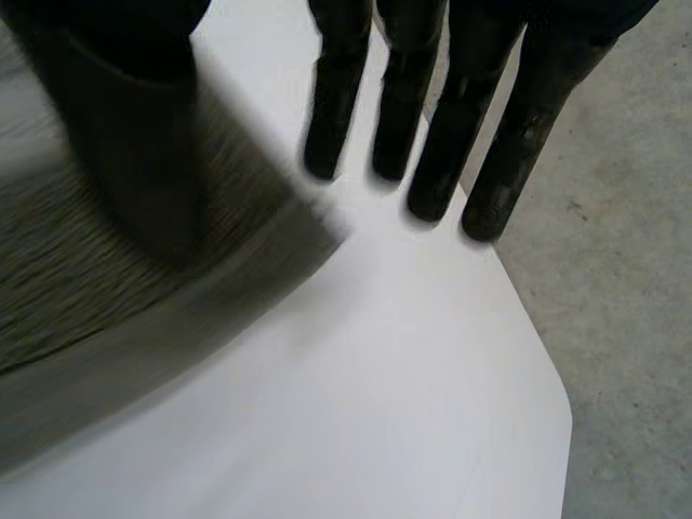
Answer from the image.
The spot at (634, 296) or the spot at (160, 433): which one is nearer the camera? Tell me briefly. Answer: It looks like the spot at (160, 433) is nearer.
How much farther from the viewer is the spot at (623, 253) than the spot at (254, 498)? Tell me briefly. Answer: Approximately 302 millimeters.
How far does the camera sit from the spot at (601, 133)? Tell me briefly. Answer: Somewhere near 464 millimeters.
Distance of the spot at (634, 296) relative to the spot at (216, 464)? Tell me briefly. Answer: It's about 501 millimeters.
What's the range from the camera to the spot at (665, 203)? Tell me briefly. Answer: Close to 450 millimeters.
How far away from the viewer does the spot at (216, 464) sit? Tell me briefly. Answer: The depth is 173 millimeters.
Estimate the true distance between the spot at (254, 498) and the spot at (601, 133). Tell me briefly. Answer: 491 millimeters
